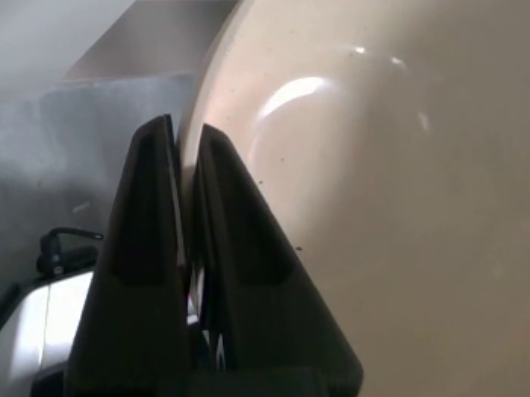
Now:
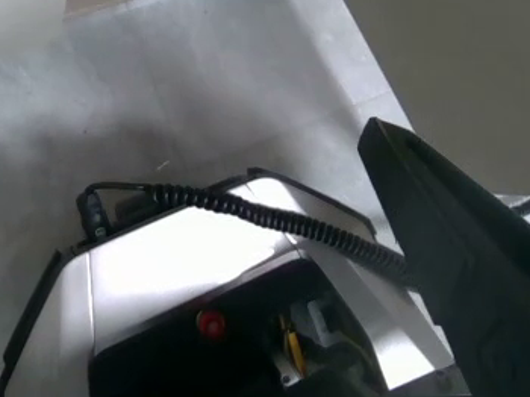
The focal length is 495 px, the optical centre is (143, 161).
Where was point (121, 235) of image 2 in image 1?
[75, 275]
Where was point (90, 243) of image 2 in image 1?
[48, 278]
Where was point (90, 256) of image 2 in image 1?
[49, 290]
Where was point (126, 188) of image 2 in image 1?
[84, 236]
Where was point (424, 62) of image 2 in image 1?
hidden
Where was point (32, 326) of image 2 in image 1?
out of view
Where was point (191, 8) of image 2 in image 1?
[145, 96]
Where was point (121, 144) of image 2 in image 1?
[68, 201]
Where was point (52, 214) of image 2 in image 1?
out of view
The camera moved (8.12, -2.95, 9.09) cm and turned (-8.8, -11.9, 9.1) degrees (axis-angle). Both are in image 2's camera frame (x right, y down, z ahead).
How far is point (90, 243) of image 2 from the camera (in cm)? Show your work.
Match in image 1: (48, 278)
Lens distortion: small
Without the rotation = (48, 278) rotated by (8.8, 11.9, -9.1) degrees = (166, 204)
Shift in x = 166 - 90 = 76 px
Pixels from centre = 166 - 143 = 23 px
Depth = (focal length · move right - pixels from centre · move ahead) / shift = (495 · 8.12 - 23 · 9.09) / 76 = (4019.4 - 209.07) / 76 = 3810.33 / 76 = 50.1 cm
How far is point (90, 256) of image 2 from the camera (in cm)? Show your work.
Match in image 1: (49, 290)
Lens distortion: small
Without the rotation = (49, 290) rotated by (8.8, 11.9, -9.1) degrees = (169, 215)
Shift in x = 169 - 90 = 79 px
Pixels from centre = 169 - 143 = 26 px
Depth = (focal length · move right - pixels from centre · move ahead) / shift = (495 · 8.12 - 26 · 9.09) / 79 = (4019.4 - 236.34) / 79 = 3783.06 / 79 = 47.9 cm
